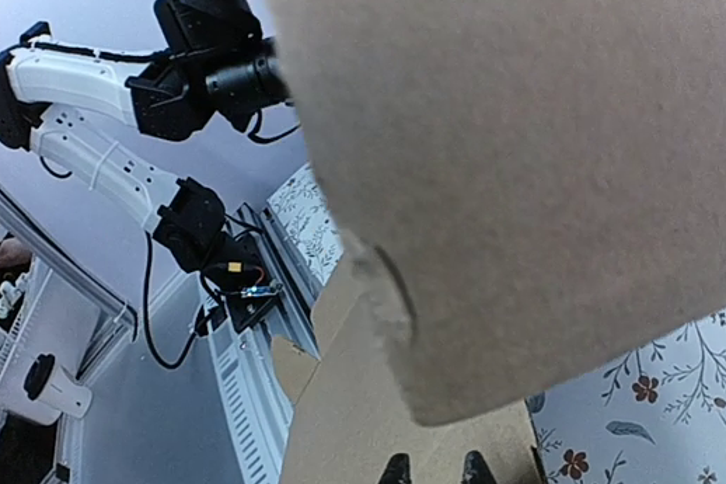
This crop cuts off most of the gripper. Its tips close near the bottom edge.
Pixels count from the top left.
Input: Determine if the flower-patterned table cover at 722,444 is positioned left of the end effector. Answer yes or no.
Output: no
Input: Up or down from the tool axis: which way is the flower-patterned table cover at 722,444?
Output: down
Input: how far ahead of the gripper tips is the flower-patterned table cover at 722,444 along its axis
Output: about 0.079 m
